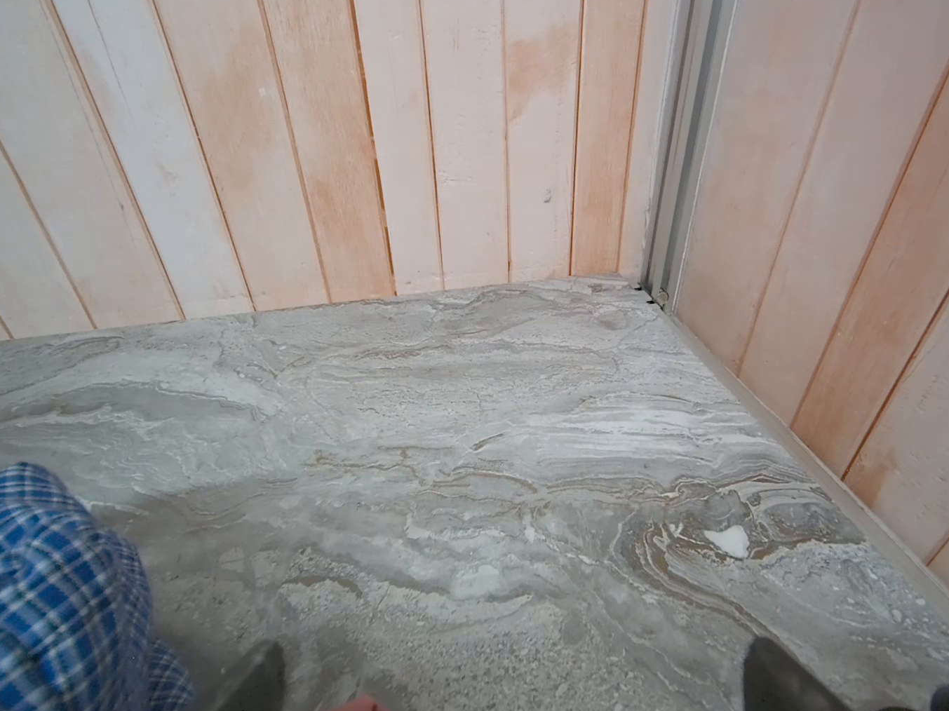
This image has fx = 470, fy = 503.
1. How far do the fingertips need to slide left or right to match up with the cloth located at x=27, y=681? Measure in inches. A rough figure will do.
left by 4
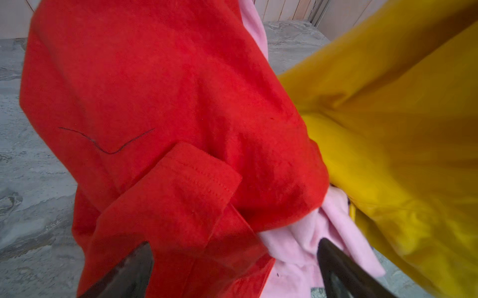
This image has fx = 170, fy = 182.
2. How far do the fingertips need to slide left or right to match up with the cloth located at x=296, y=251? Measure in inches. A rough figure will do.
right by 2
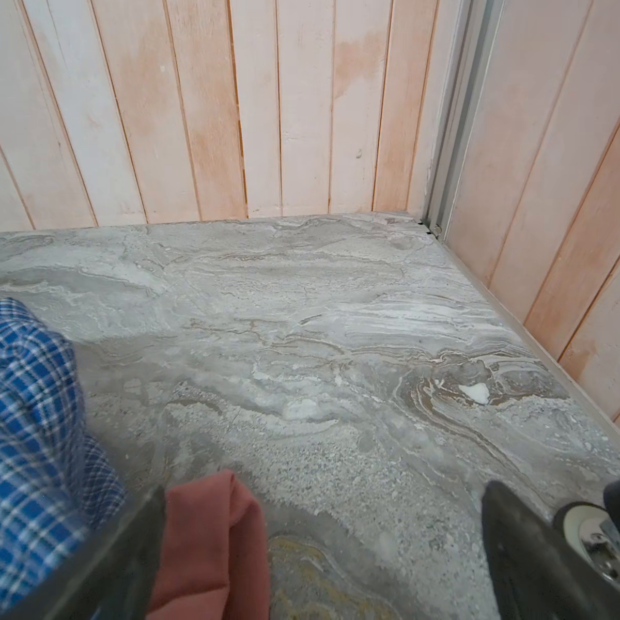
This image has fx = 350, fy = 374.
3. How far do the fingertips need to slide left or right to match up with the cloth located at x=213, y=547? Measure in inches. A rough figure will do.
left by 2
